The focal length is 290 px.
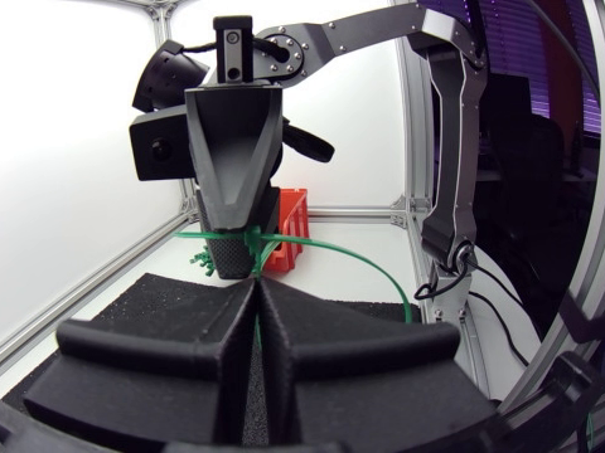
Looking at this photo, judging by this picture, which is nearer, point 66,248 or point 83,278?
point 66,248

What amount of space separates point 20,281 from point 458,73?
0.839 meters

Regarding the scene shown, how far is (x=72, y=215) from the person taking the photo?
502mm

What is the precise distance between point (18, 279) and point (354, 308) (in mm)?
666

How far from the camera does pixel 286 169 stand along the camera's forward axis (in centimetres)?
83.1

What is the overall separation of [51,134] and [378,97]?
2.661 feet

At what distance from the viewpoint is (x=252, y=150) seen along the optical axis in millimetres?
124

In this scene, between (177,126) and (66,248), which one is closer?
(177,126)

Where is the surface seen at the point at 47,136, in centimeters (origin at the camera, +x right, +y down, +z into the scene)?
(-54.2, -18.8, 40.9)

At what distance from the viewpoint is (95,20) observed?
0.451 meters

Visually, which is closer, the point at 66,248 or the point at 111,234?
the point at 66,248

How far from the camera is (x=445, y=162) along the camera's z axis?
0.354m

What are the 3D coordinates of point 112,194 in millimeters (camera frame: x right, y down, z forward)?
(-492, -78, 626)

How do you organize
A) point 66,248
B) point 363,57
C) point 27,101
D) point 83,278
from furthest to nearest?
point 363,57
point 83,278
point 66,248
point 27,101

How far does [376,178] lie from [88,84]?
31.97 inches

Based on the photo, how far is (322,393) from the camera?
39 mm

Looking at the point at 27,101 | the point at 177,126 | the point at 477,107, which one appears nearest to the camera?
the point at 177,126

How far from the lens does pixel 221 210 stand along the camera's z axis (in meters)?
0.098

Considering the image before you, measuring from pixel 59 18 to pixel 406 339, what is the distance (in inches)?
32.19

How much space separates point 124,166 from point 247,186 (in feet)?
2.400

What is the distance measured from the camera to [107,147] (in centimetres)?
59.1

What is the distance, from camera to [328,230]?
78.9 centimetres

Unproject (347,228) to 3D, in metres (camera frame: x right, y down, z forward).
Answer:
(0.124, 0.006, 0.786)
